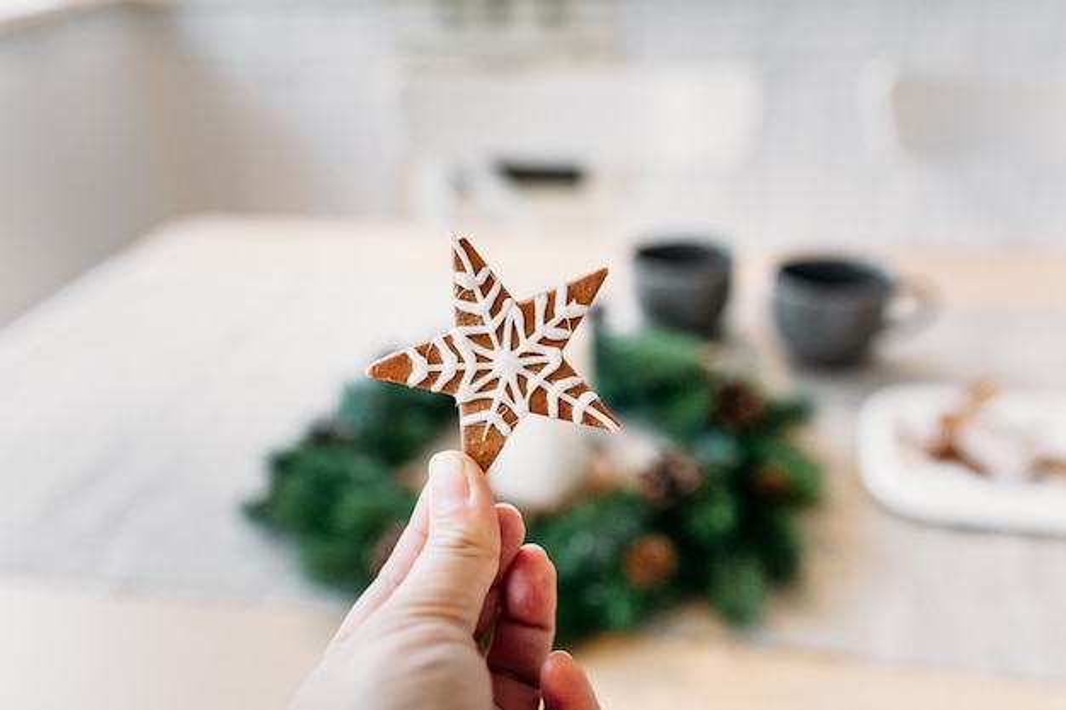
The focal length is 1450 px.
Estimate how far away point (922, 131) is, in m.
1.664
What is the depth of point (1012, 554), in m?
0.946
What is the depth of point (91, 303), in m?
1.362
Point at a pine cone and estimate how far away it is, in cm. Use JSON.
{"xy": [670, 479], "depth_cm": 93.8}
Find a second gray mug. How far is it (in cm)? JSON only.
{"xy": [838, 309], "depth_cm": 113.6}
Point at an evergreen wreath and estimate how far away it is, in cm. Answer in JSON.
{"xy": [598, 533], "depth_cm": 91.0}
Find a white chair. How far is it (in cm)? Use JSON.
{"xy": [573, 137], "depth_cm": 167.6}
